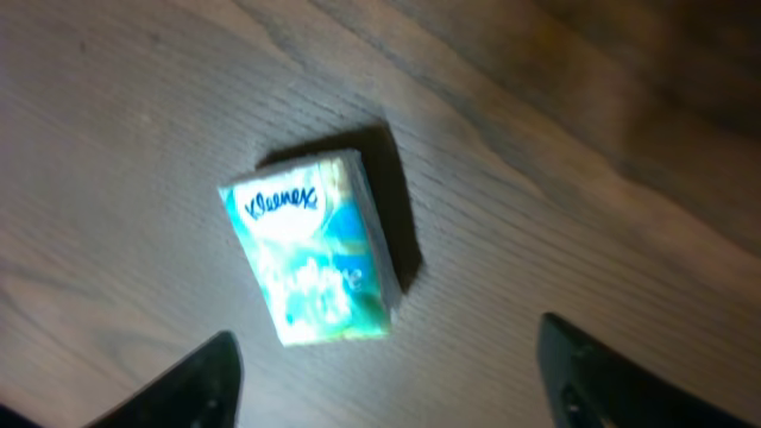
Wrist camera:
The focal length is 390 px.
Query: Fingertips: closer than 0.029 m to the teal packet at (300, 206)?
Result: nope
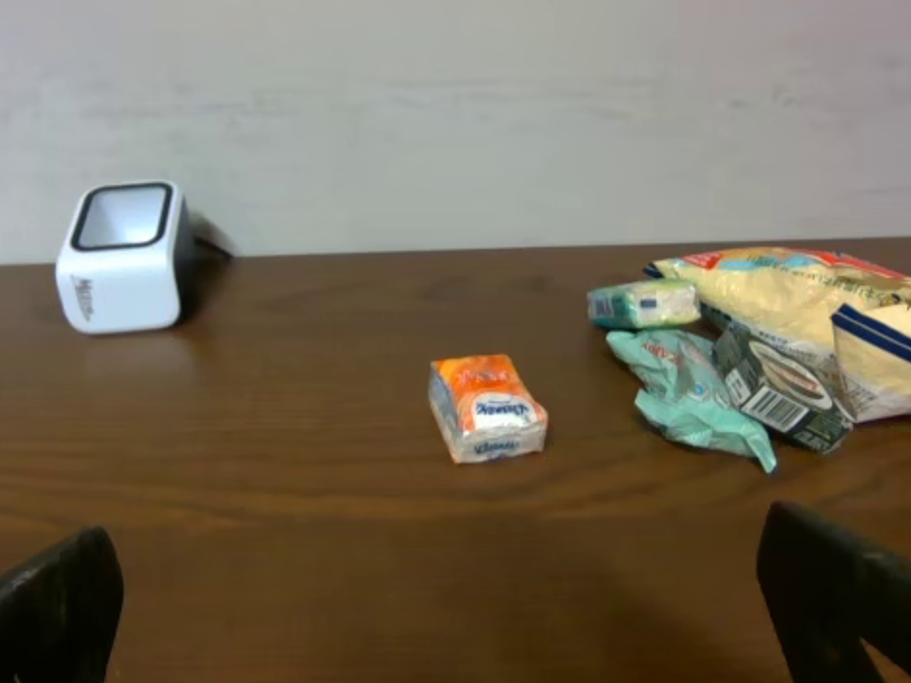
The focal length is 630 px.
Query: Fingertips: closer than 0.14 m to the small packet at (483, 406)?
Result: nope
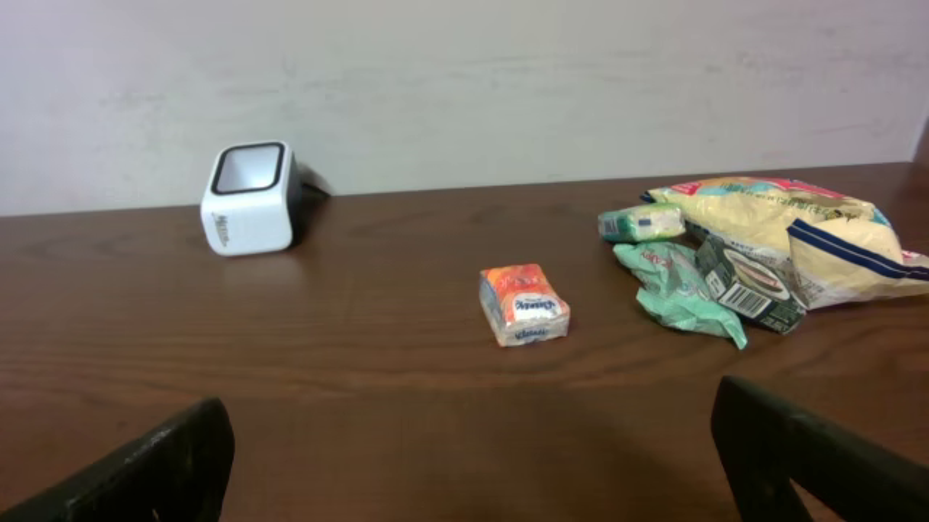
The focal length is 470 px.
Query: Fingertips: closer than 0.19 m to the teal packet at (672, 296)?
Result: nope
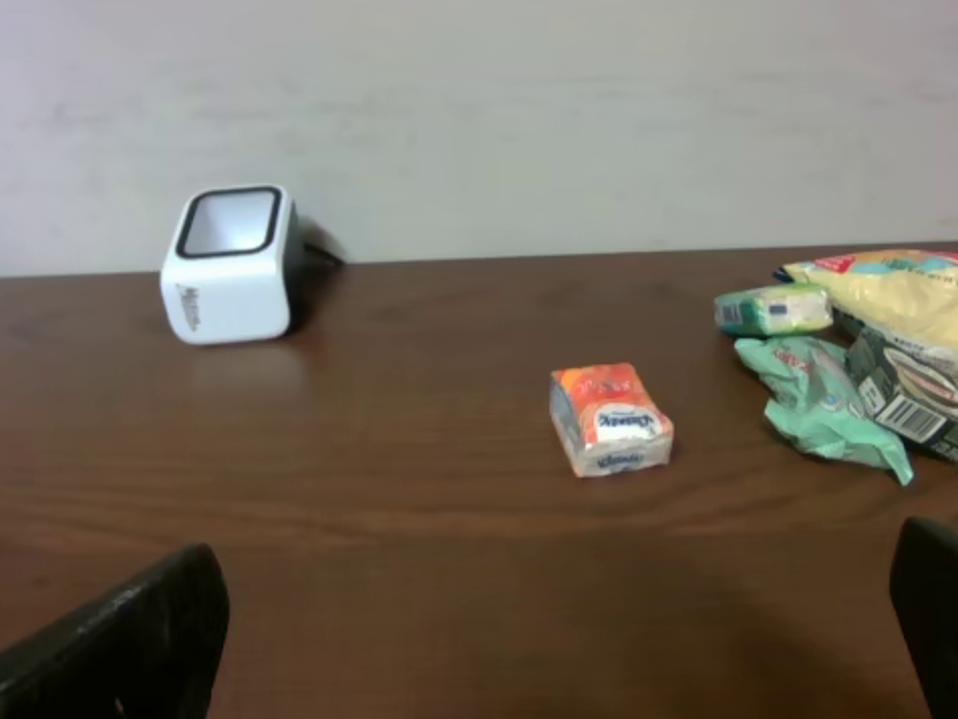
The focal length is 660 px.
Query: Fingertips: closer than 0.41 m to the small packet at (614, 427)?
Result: yep
